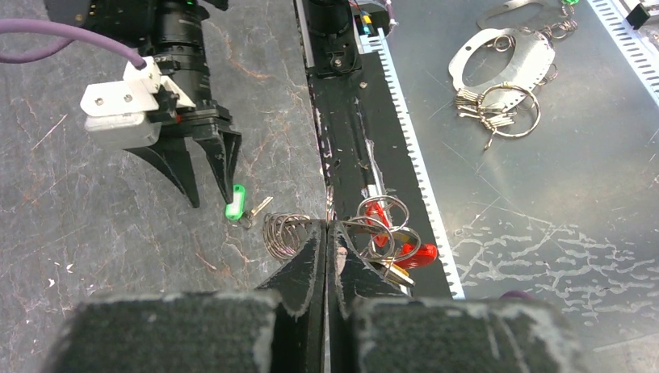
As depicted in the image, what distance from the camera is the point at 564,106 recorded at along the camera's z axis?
479mm

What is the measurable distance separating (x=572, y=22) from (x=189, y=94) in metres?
0.58

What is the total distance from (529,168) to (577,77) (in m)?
0.18

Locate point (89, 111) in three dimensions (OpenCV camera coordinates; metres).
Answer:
(-0.165, -0.052, 0.239)

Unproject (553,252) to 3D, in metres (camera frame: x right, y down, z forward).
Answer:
(0.260, 0.076, 0.400)

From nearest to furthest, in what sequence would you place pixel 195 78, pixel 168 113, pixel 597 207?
pixel 168 113 < pixel 195 78 < pixel 597 207

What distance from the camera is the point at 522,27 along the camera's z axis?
0.54 meters

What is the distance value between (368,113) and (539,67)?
0.834 feet

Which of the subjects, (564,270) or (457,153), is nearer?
(564,270)

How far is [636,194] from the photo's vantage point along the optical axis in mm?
422

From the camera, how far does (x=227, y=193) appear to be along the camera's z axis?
0.38 m

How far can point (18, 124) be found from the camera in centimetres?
52.3

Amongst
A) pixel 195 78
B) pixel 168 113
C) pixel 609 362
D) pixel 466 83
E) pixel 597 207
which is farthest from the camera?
pixel 466 83

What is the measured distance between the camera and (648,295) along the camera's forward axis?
0.38 m

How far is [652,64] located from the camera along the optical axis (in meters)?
0.50

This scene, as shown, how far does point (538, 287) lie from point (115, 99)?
0.44 meters

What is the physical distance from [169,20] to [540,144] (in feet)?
1.50

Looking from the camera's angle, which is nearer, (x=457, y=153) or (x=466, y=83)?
(x=457, y=153)

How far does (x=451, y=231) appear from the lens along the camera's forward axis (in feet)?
1.37

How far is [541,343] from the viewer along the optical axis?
0.03 meters

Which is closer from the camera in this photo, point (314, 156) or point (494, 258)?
point (494, 258)

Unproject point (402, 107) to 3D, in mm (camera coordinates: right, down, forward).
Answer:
(104, -111, 493)

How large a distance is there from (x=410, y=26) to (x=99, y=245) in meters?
0.55
